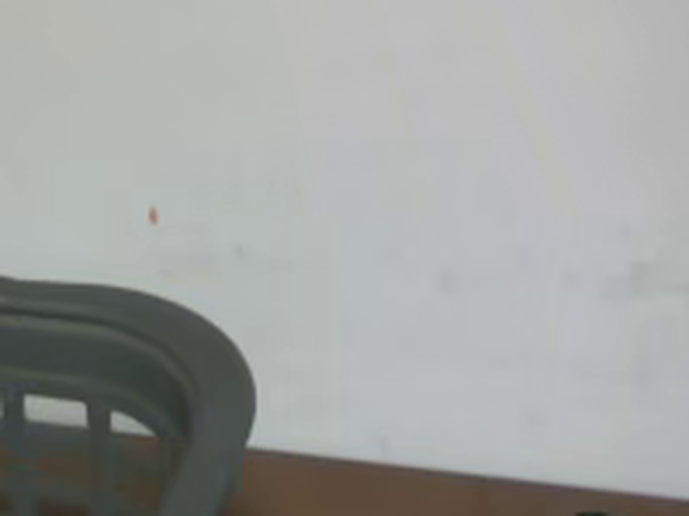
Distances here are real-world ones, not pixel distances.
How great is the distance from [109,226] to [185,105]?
0.096m

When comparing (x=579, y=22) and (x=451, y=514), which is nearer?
(x=579, y=22)

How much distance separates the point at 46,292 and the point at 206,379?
7.2 cm

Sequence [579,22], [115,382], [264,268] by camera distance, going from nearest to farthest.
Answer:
1. [115,382]
2. [579,22]
3. [264,268]

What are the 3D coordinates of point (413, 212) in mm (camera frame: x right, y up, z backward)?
(35, 26, -664)

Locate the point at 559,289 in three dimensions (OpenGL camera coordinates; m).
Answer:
(0.114, -0.016, -0.678)

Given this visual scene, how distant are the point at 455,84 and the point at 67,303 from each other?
30.7cm

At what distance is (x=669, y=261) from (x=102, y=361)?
0.382m

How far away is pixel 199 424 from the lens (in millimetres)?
336

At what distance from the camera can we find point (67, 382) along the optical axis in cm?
38.2

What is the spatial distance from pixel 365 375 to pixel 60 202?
0.214 m

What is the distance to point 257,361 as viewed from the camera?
2.365 feet

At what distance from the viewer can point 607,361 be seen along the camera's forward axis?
69.8 centimetres

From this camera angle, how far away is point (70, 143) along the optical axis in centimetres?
65.9

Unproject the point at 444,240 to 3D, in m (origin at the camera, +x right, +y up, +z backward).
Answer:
(0.052, 0.011, -0.670)

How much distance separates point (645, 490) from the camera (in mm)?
738

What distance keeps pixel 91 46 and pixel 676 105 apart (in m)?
0.309

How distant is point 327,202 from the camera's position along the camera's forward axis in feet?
2.179

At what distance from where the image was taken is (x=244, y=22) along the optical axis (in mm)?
618

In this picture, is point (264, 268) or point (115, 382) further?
point (264, 268)

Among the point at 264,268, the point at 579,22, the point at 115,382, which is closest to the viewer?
the point at 115,382

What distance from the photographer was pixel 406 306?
69.2 centimetres
